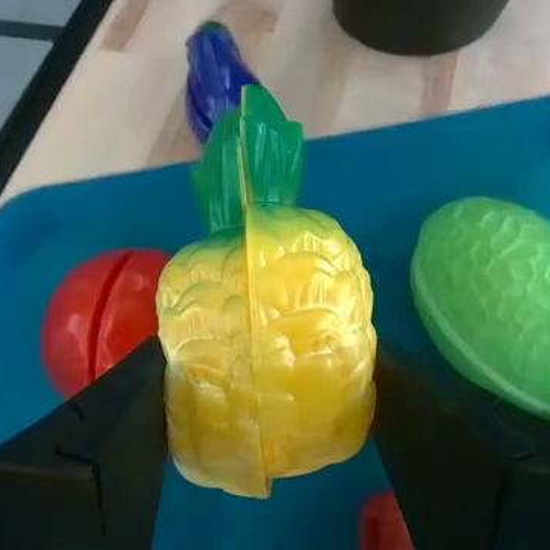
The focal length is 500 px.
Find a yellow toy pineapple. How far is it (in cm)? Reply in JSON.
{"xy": [263, 291], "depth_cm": 8.7}
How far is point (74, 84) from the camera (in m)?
0.26
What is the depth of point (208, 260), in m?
0.09
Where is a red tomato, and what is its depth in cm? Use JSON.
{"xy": [101, 315], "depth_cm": 13.9}
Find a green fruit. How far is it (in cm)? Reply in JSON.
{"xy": [518, 306], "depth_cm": 13.1}
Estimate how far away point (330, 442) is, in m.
0.09
